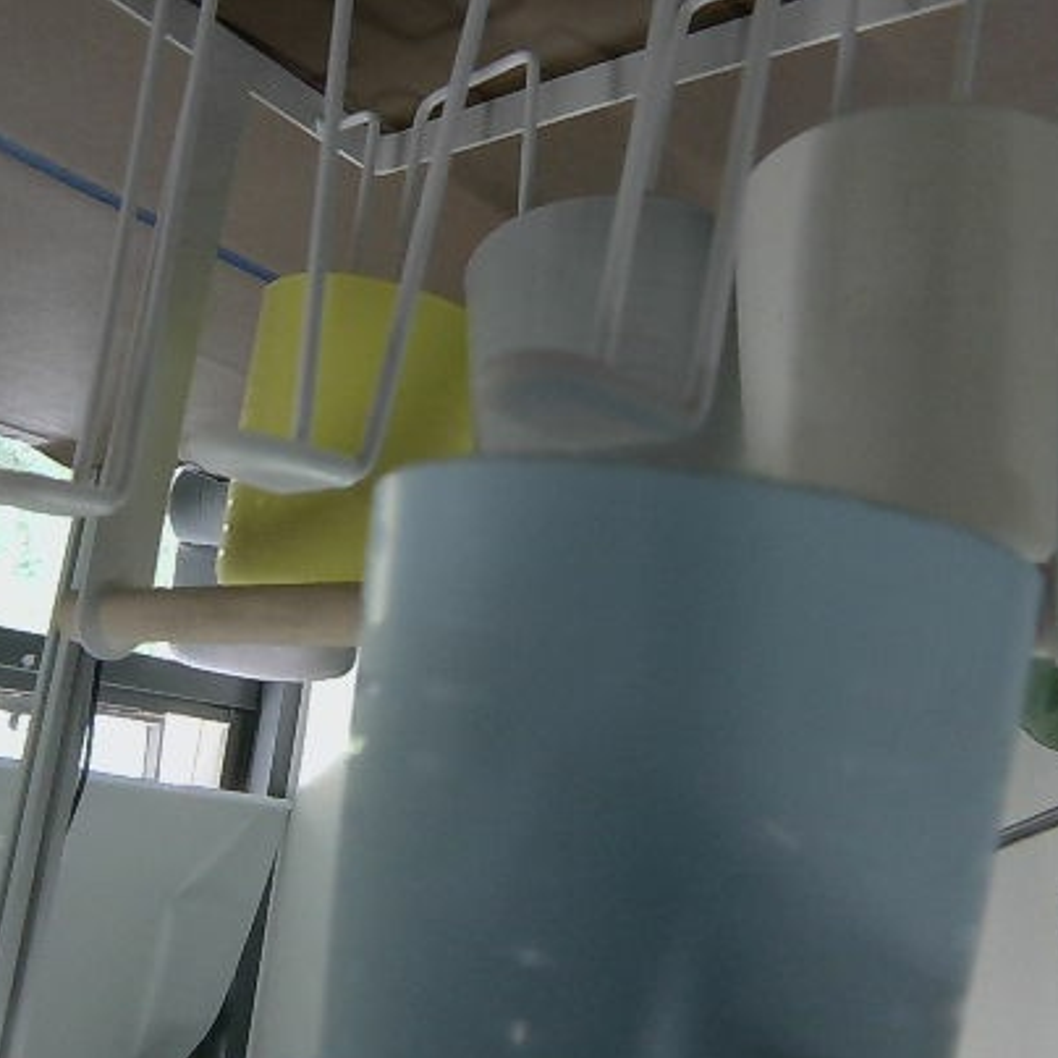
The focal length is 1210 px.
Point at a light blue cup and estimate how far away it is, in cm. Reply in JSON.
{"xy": [684, 721], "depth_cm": 10.8}
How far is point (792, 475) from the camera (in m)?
0.217
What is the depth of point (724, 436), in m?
0.249
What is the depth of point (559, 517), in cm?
11.5
